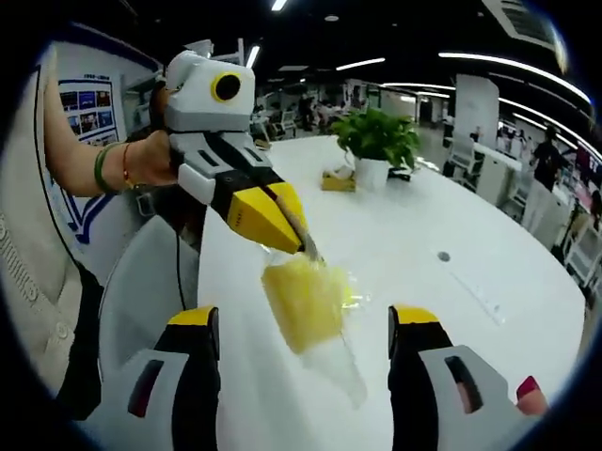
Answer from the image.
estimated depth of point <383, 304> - 0.336 metres
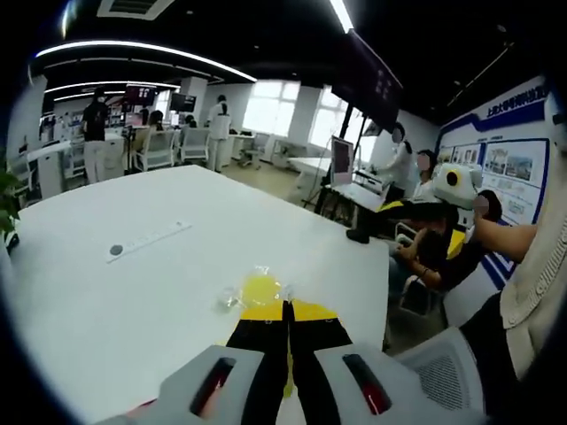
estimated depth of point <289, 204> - 0.821 metres
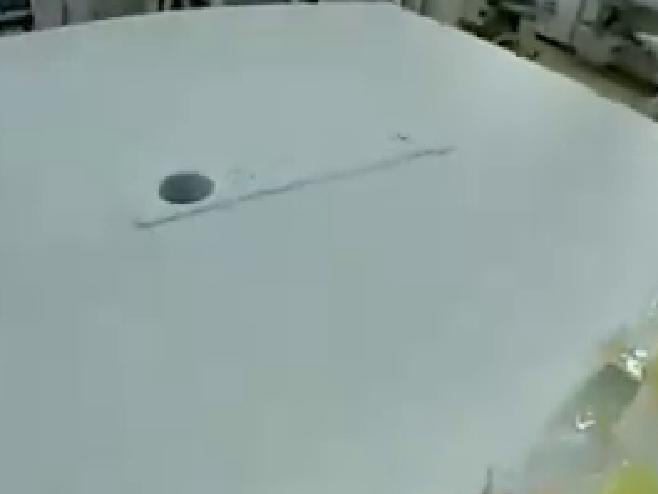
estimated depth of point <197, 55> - 0.629 metres
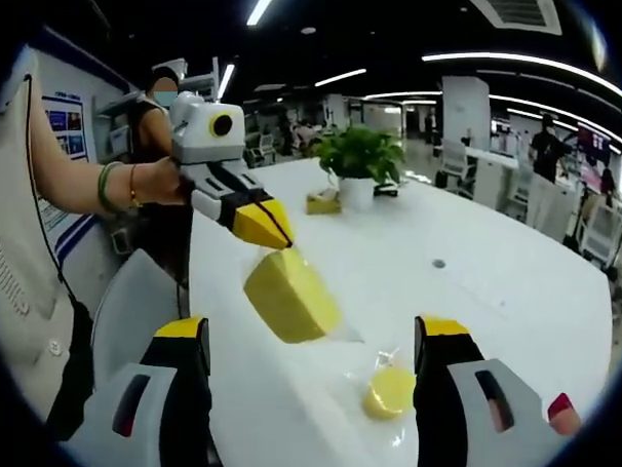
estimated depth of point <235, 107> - 0.189 metres
